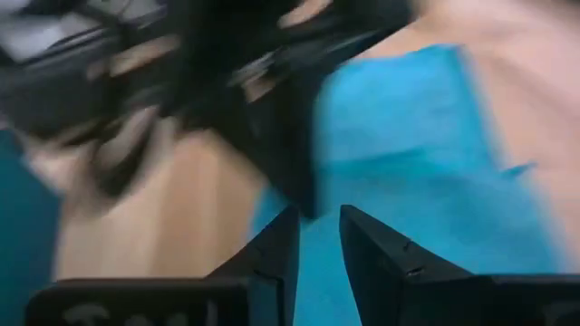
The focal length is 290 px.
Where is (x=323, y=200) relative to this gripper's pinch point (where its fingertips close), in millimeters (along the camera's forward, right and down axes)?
(92, 12, 6)

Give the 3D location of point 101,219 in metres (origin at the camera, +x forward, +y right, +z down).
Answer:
(0.244, -0.158, 0.046)

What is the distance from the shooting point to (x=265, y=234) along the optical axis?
0.255 ft

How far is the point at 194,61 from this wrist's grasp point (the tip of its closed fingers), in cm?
7.6

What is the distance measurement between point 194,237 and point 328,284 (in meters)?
0.101

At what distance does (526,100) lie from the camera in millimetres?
213

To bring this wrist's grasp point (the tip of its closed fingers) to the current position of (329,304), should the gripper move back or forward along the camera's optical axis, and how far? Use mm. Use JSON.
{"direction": "forward", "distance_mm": 48}

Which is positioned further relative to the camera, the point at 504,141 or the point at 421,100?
the point at 421,100

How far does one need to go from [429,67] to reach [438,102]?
0.050 m

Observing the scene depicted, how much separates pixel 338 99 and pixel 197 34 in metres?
0.177

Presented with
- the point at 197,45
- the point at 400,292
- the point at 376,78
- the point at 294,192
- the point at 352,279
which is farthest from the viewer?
the point at 376,78

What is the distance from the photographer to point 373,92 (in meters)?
0.263

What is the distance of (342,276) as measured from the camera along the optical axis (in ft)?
0.541

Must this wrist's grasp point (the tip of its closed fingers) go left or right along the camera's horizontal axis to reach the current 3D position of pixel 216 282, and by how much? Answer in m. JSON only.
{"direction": "left", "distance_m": 0.020}

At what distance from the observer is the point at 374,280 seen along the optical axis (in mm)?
75

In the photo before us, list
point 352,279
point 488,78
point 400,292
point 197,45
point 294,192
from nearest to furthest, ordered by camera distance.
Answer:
point 400,292 → point 352,279 → point 197,45 → point 294,192 → point 488,78

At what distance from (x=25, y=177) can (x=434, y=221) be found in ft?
0.997

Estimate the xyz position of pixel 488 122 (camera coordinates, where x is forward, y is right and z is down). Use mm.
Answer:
(209, 141, -30)

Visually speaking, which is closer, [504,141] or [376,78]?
[504,141]

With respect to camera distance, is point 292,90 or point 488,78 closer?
point 292,90

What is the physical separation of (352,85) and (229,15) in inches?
7.13

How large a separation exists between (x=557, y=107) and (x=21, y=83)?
0.951 ft

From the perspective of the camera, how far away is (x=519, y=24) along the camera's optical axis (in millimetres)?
273

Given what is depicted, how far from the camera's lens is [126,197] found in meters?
0.254

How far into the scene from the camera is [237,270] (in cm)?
6.0

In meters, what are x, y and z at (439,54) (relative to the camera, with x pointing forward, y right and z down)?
(0.275, 0.139, -0.103)

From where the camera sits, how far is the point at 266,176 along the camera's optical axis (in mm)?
139
